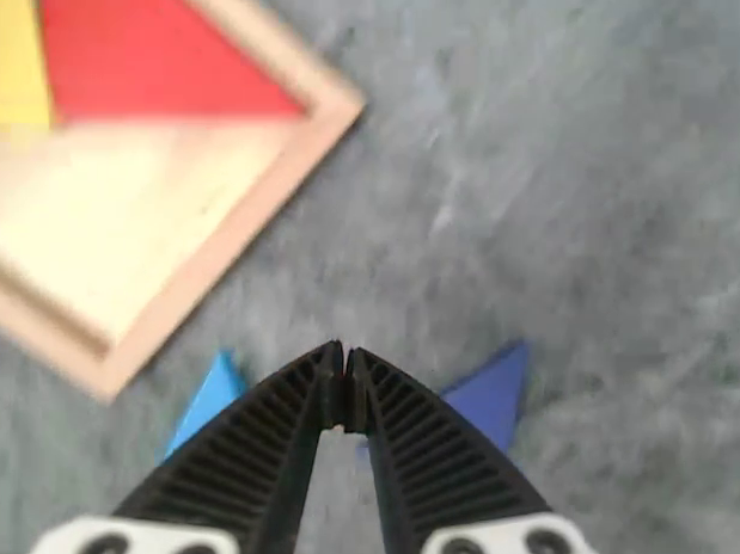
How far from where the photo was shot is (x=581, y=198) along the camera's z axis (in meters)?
0.174

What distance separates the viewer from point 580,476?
192mm

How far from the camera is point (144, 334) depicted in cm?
17.0

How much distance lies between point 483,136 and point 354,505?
13.2cm

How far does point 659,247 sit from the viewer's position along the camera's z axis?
179 mm

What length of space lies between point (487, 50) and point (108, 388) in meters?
0.157

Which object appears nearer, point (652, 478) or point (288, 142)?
point (288, 142)

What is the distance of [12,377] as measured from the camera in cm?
17.4

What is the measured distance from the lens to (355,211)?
17.1cm

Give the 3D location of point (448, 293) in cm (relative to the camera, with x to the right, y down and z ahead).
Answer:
(2.6, 0.5, 17.8)

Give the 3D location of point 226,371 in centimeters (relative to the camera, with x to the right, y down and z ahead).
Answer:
(-4.5, 3.0, 17.1)

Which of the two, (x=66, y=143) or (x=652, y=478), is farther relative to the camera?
(x=652, y=478)

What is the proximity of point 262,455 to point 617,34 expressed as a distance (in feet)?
0.531

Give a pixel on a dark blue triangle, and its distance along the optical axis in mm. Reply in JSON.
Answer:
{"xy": [494, 395], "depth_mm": 177}

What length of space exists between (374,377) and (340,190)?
0.234ft

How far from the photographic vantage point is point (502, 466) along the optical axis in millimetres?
90

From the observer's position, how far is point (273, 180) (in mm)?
166
